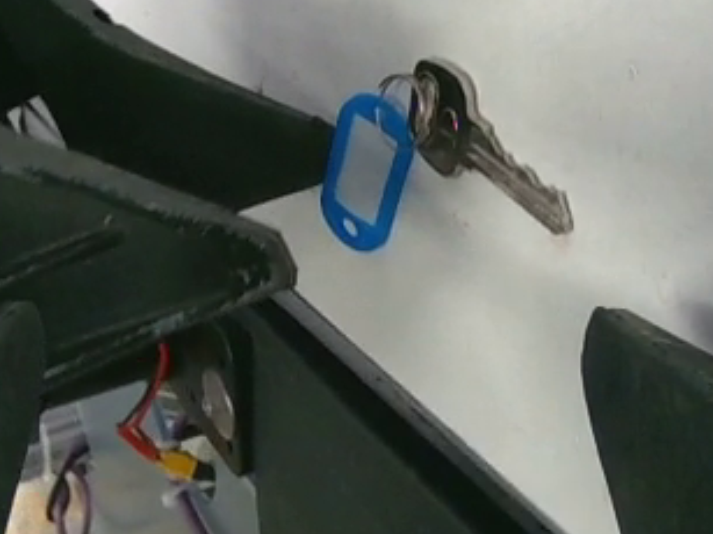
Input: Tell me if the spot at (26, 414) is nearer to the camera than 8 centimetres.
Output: No.
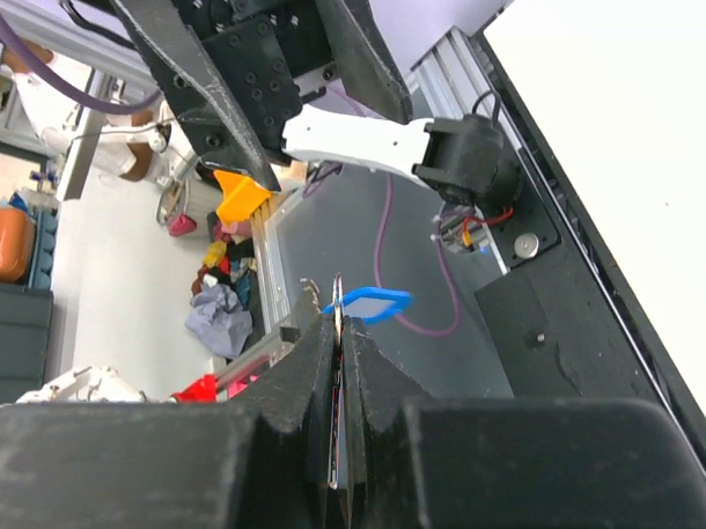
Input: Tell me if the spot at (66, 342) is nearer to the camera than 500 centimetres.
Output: Yes.
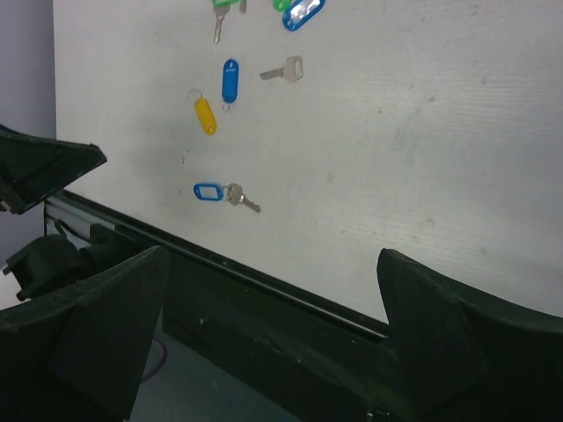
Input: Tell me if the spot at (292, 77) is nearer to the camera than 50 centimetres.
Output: Yes.
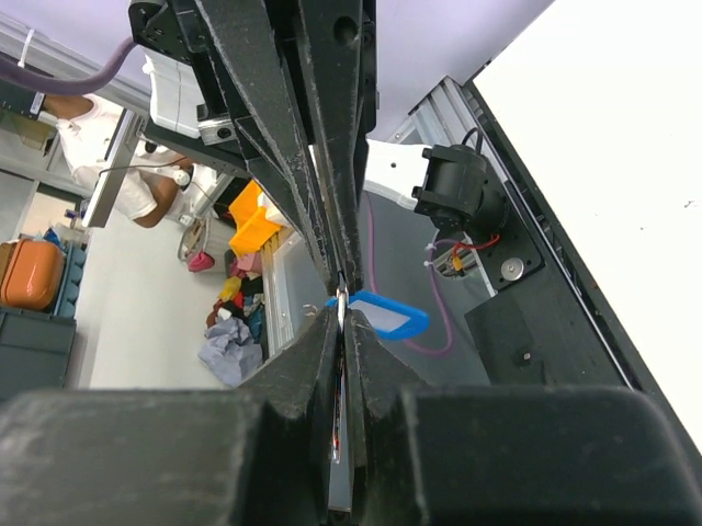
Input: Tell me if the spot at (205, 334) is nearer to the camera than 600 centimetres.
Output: Yes.
